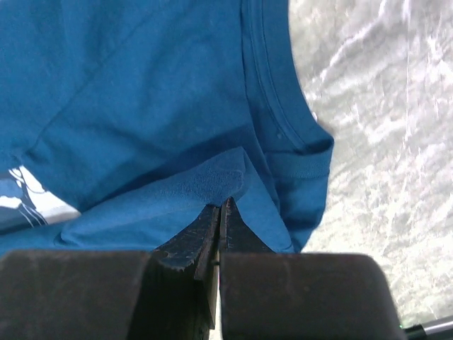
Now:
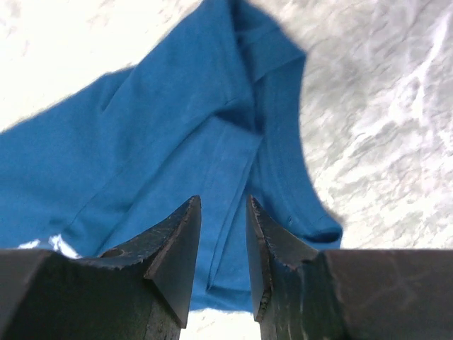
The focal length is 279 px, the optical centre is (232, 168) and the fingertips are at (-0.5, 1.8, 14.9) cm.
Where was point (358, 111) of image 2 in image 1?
[346, 11]
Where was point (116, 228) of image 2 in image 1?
[87, 149]
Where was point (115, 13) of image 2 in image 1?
out of view
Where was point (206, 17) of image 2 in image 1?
out of view
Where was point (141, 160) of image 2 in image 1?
[115, 65]
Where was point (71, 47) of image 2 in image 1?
out of view
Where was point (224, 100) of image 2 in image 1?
out of view
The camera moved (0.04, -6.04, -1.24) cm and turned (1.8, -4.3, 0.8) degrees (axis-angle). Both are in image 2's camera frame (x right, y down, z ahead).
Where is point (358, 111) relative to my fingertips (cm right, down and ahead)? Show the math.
Same point in image 1: (346, 11)
Lens distortion: small
Corrected for the turn = (346, 11) rotated by (-1.8, 4.3, -0.8) degrees = (367, 16)
Disparity in y = 16 - 111 = -95 px
Pixels from centre = 16 - 168 = -152 px
Depth = (focal length × move down - pixels from centre × move ahead) / disparity = (279 × (-6.04) - (-152) × (-1.24)) / (-95) = (-1685.16 - 188.48) / (-95) = -1873.64 / (-95) = 19.7 cm
Right of the camera = (x - centre x) × depth / focal length = (358 - 232) × 19.7 / 279 = 8.9 cm
Down from the camera = (y - centre y) × depth / focal length = (111 - 168) × 19.7 / 279 = -4.0 cm
From the fingertips = (right, down, depth) - fingertips = (8.9, -4.0, 19.7) - (-0.5, 1.8, 14.9) = (9.4, -5.8, 4.8) cm
If I closed now, would that point be between the fingertips? no
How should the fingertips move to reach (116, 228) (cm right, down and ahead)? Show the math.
Same point in image 1: (87, 149)
Lens distortion: small
Corrected for the turn = (87, 149) rotated by (-1.8, 4.3, -0.8) degrees = (113, 160)
Disparity in y = 160 - 228 = -68 px
Pixels from centre = 160 - 168 = -8 px
Depth = (focal length × move down - pixels from centre × move ahead) / disparity = (279 × (-6.04) - (-8) × (-1.24)) / (-68) = (-1685.16 - 9.92) / (-68) = -1695.08 / (-68) = 24.9 cm
Right of the camera = (x - centre x) × depth / focal length = (116 - 232) × 24.9 / 279 = -10.4 cm
Down from the camera = (y - centre y) × depth / focal length = (228 - 168) × 24.9 / 279 = 5.4 cm
From the fingertips = (right, down, depth) - fingertips = (-10.4, 5.4, 24.9) - (-0.5, 1.8, 14.9) = (-9.9, 3.6, 10.0) cm
If I closed now, would that point be between the fingertips? no
